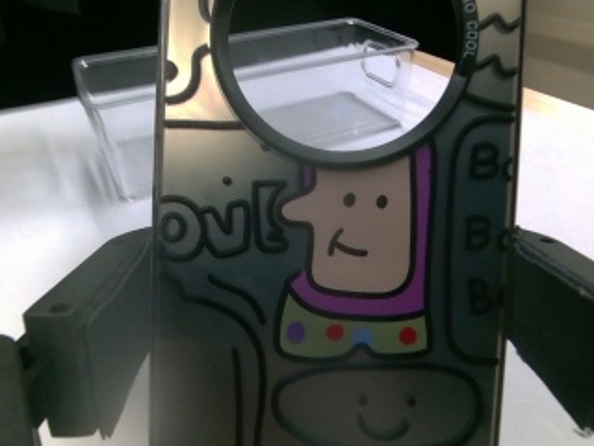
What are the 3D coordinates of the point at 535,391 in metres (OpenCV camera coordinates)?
(0.100, 0.071, 0.170)

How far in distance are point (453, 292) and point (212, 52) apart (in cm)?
6.2

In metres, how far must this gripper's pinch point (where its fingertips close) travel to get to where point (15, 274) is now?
0.210

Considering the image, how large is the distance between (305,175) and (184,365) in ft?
0.141

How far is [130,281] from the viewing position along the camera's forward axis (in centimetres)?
7.1

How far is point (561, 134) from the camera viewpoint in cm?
35.0

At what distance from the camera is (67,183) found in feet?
1.011

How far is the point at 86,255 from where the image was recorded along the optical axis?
243mm

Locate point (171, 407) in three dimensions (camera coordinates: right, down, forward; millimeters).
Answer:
(-24, 36, 78)

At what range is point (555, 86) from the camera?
4.491ft

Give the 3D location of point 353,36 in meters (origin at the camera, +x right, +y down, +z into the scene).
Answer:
(0.054, -0.180, 0.388)

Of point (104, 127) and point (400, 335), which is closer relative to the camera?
point (400, 335)

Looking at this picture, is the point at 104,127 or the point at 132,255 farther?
the point at 104,127

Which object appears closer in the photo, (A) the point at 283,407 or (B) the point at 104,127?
(A) the point at 283,407

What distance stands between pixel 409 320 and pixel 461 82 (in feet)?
0.144

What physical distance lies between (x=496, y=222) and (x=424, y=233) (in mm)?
14

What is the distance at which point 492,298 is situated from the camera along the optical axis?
7.4cm

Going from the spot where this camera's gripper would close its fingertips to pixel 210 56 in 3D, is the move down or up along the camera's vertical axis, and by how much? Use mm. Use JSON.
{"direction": "up", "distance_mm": 37}

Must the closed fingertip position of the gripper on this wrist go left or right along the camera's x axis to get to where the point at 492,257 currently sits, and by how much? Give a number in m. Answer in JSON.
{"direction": "right", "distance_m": 0.029}

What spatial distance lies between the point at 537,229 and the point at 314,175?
0.233 meters

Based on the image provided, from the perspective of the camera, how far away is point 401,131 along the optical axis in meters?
0.359

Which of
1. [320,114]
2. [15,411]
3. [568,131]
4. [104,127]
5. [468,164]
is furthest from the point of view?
[568,131]

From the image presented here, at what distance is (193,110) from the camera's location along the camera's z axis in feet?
0.242

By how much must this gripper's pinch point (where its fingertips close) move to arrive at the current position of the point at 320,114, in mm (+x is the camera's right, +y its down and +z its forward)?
(11, -93, 211)

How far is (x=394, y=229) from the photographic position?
0.072 meters

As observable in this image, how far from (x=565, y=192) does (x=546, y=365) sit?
0.839ft

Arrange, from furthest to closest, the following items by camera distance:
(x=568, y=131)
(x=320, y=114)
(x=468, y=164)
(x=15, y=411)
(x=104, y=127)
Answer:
(x=568, y=131) > (x=320, y=114) > (x=104, y=127) > (x=468, y=164) > (x=15, y=411)
